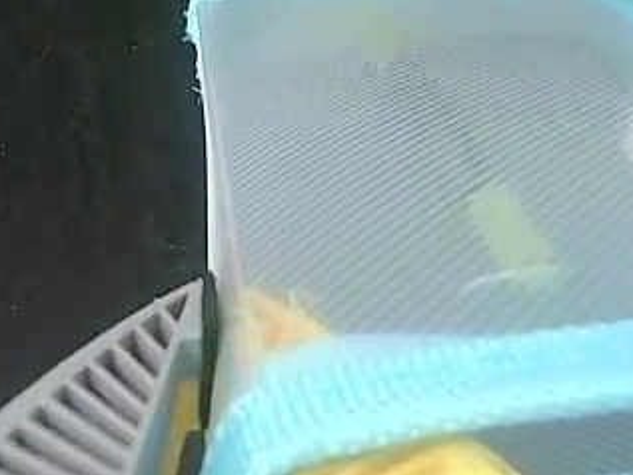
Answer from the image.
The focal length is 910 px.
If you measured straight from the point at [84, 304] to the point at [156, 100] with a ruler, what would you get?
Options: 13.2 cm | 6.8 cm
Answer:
6.8 cm
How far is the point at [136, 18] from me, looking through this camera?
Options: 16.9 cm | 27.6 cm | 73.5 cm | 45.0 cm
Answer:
27.6 cm
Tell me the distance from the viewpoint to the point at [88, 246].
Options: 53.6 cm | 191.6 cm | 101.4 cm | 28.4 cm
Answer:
28.4 cm
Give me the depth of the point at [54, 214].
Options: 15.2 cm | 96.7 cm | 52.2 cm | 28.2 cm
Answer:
28.2 cm
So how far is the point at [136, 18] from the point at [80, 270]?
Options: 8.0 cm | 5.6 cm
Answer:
8.0 cm
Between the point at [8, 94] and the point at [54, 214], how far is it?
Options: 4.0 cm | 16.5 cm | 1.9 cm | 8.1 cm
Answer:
4.0 cm
